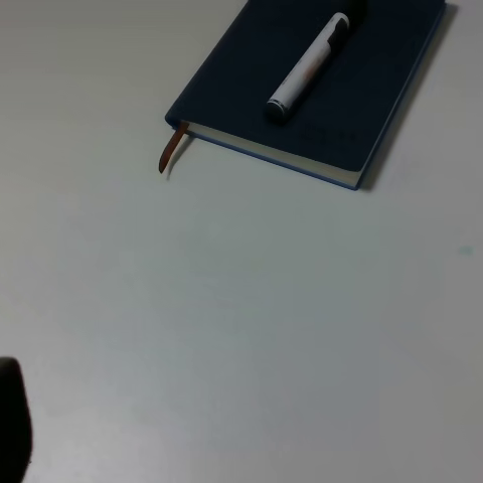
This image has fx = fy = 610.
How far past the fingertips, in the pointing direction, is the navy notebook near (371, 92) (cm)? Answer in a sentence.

Depth-wise, along the approach, the navy notebook near (371, 92) lies in front of the fingers by 34.5 centimeters.

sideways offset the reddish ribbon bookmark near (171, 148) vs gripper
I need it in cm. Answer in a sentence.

For the fingers to line up with the reddish ribbon bookmark near (171, 148), the hand should shift 6.1 centimeters to the left.

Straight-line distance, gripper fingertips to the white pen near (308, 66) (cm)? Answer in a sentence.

The Euclidean distance from the gripper fingertips to the white pen near (308, 66) is 35.2 centimeters.

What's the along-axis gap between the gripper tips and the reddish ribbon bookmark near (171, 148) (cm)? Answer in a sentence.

For the fingertips to be even with the reddish ribbon bookmark near (171, 148), the arm must advance 32.3 centimeters.

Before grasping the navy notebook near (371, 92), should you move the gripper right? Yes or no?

yes

